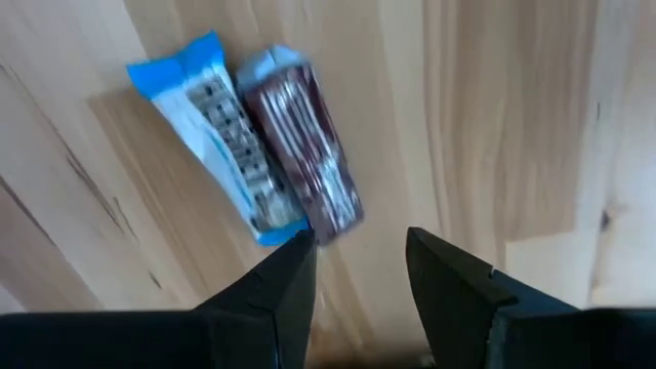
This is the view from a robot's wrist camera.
<question>Please state the horizontal and vertical adjustment that aligns the gripper's axis with the blue-and-white candy at column 231, row 144. No need to be exact.</question>
<answer>Left: 50 mm / up: 25 mm.</answer>
<question>What's the left-right and up-down distance between where the gripper is pointing and the dark reddish-brown candy at column 306, row 144? No need to be exact.</question>
<answer>Left: 21 mm / up: 25 mm.</answer>
<question>Project the fingertip-to-dark reddish-brown candy at column 306, row 144 vector onto the approach axis: how long is it? No need to be exact.</question>
<answer>30 mm.</answer>
<question>How far ahead, along the approach direction, is the blue-and-white candy at column 231, row 144 from the gripper fingers? No need to be exact.</question>
<answer>29 mm.</answer>
